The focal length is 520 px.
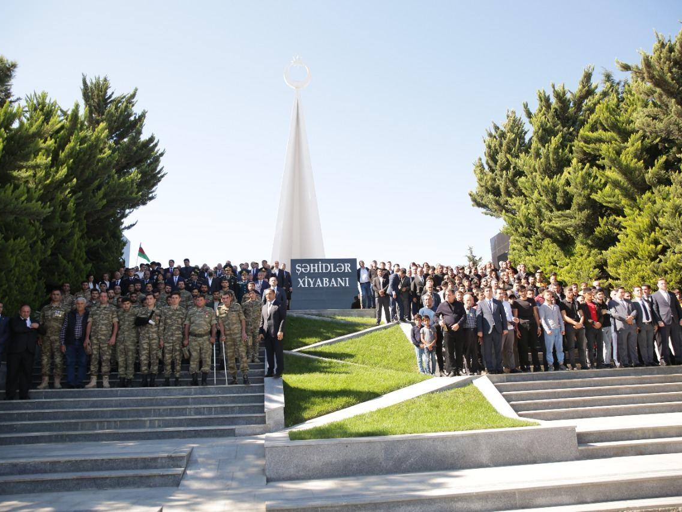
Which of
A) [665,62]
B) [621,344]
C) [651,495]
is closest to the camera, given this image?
[651,495]

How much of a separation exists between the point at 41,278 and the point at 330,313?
8.80m

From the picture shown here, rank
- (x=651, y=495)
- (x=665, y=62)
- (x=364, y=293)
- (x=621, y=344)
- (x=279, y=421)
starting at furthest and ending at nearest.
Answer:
(x=364, y=293) > (x=665, y=62) > (x=621, y=344) > (x=279, y=421) > (x=651, y=495)

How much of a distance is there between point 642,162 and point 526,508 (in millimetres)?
16115

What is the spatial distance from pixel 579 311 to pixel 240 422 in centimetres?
772

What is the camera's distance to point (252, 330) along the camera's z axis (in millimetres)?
11960

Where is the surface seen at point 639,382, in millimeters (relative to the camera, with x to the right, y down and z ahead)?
(6281, 2663, 11011)

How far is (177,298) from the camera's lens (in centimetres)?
1061

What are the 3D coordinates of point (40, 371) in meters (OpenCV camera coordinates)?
(-6.55, 2.51, 11.41)

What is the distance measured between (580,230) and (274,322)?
15.7 meters

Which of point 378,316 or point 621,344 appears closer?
point 621,344

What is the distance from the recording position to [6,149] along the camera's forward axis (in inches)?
446

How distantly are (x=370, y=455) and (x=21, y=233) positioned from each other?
31.0ft

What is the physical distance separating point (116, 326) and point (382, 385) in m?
5.52

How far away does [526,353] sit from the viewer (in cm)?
1162

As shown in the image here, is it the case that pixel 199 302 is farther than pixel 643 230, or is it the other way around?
pixel 643 230

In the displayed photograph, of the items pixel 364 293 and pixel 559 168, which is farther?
pixel 559 168

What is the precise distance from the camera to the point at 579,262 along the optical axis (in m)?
21.1

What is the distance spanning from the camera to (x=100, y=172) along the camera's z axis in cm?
1618

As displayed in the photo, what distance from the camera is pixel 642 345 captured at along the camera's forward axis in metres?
12.0

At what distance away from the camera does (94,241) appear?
646 inches

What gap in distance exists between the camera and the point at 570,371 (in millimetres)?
11190

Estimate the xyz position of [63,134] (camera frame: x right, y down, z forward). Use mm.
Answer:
(-8087, -3534, 15278)
